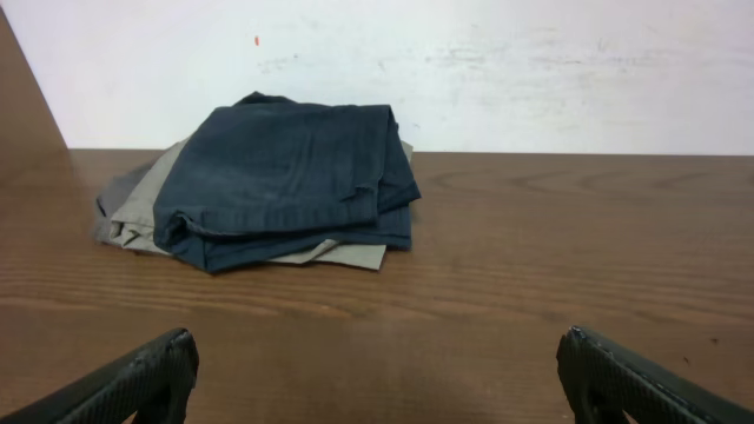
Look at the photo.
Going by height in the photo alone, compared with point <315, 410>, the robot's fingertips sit higher.
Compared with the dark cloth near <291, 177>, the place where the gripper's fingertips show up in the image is lower.
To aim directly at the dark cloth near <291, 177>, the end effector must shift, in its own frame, down.
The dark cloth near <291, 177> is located 34.1 centimetres from the end effector's fingertips.
